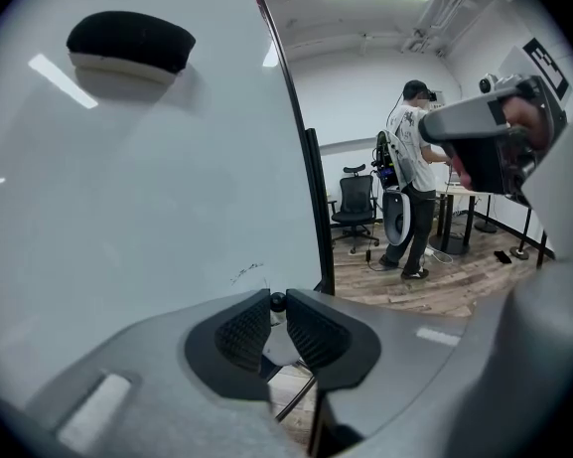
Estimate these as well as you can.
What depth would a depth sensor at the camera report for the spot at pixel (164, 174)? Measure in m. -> About 0.102 m
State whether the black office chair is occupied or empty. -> Empty
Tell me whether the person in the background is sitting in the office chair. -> No, the person is standing.
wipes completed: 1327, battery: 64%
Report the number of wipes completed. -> 1327 wipes
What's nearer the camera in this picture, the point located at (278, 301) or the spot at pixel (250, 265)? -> The point located at (278, 301)
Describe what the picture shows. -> A wrist-level view past a gripper shows a whiteboard with an eraser on it at left, and a room with a wooden floor where a person wearing a cap and a backpack-like device stands near a table and an empty black office chair.
